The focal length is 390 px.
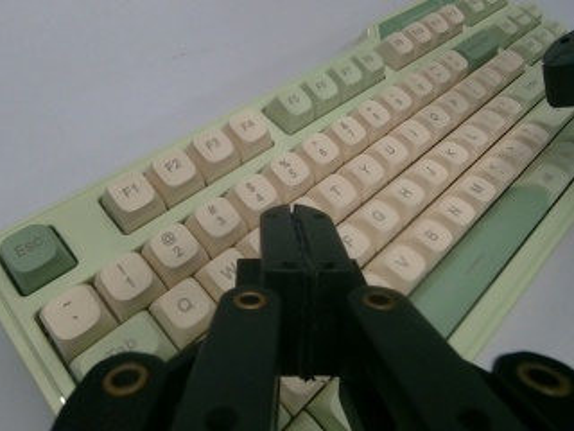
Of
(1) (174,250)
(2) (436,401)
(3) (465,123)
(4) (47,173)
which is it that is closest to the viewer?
(2) (436,401)

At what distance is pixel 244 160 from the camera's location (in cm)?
16.6

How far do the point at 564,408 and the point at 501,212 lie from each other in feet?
0.438

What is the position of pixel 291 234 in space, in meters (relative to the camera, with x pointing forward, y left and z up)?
(0.084, -0.001, -0.004)

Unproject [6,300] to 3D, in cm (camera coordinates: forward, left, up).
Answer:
(11.7, 9.0, -2.8)

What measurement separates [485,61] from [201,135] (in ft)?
0.601

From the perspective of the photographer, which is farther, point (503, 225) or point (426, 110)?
point (426, 110)

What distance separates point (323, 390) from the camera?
0.381 ft

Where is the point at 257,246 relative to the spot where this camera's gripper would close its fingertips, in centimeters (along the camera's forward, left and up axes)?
(2.7, 1.0, -0.4)

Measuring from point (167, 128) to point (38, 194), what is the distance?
7.4 cm

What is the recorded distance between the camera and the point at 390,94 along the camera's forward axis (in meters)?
0.199

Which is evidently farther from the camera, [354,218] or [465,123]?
[465,123]

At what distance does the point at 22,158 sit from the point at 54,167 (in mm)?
18

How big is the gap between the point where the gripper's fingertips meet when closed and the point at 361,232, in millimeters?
49

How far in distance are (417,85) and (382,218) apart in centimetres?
8.9

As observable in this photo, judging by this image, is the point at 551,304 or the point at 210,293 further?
the point at 551,304

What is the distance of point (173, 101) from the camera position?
22.4 cm

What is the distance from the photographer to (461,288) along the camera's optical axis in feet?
0.487

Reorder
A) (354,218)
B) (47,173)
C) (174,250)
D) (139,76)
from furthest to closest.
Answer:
(139,76), (47,173), (354,218), (174,250)

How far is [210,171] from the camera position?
155 millimetres

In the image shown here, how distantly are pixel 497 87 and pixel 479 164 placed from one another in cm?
6.5

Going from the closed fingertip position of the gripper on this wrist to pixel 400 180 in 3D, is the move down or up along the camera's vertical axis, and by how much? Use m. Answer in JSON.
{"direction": "up", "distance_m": 0.023}

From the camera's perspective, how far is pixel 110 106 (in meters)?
0.215

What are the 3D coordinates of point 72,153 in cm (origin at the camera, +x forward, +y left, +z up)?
(19.1, 11.1, 3.2)

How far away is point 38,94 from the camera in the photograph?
0.212 metres

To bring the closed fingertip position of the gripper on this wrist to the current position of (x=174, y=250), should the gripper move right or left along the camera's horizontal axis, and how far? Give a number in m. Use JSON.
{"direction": "left", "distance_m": 0.038}

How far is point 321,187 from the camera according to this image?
161mm
